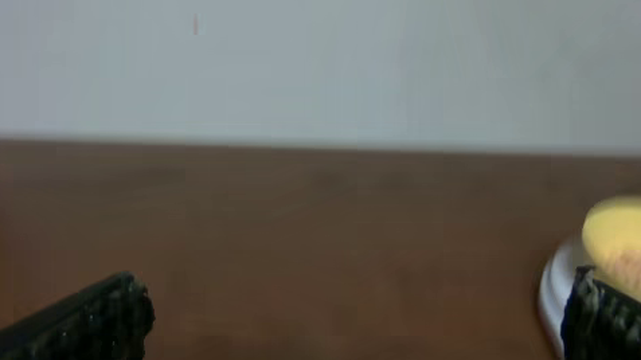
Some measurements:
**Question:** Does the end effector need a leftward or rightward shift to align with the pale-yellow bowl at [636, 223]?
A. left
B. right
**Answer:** B

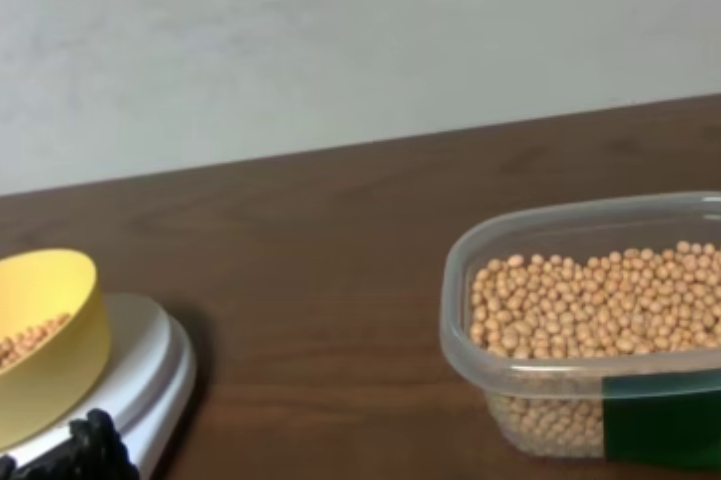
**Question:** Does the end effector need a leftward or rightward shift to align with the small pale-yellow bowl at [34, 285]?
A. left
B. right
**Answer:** A

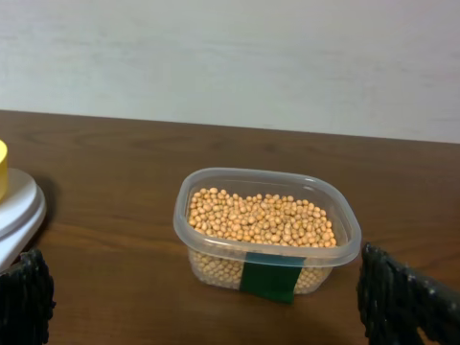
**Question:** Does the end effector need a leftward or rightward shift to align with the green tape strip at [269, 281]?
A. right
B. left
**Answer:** A

